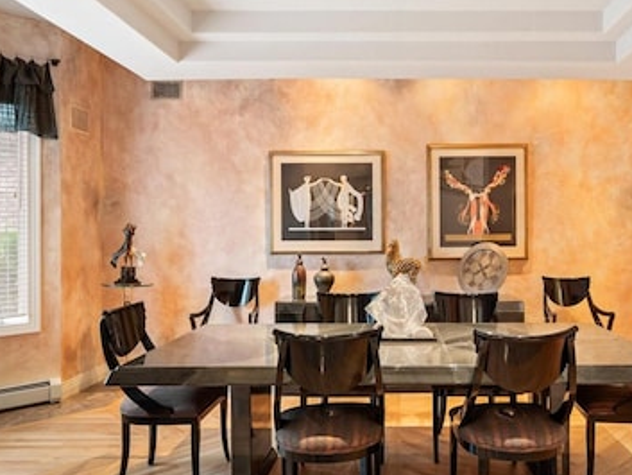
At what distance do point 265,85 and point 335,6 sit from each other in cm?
150

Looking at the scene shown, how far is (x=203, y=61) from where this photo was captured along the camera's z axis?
4.23 m

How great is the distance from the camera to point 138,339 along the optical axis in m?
3.46

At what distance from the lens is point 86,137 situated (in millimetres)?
5106

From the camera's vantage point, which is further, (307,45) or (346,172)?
(346,172)

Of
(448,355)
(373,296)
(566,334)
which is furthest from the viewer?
(373,296)

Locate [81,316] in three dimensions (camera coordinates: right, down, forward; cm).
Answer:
(-197, 67, 508)

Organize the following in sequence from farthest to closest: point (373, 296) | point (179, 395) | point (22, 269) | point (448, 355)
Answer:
point (22, 269) → point (373, 296) → point (179, 395) → point (448, 355)

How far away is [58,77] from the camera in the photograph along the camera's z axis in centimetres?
477

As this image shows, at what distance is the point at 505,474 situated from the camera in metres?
2.96

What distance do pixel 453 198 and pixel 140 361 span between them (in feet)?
10.4

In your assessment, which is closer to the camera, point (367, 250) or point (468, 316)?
point (468, 316)

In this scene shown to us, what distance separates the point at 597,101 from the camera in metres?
4.73

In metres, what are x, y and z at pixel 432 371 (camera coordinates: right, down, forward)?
(0.51, 0.58, 2.35)

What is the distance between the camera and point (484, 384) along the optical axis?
2.29m

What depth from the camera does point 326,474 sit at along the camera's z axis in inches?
123

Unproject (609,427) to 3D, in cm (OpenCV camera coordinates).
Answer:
(202, 131, 357)

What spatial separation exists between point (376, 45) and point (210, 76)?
1.40 meters

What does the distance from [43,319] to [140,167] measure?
1533 mm

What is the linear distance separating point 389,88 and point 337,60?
3.57 feet

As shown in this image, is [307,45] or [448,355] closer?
[448,355]

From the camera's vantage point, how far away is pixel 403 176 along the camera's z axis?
16.5 feet

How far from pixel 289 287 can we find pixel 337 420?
2816mm
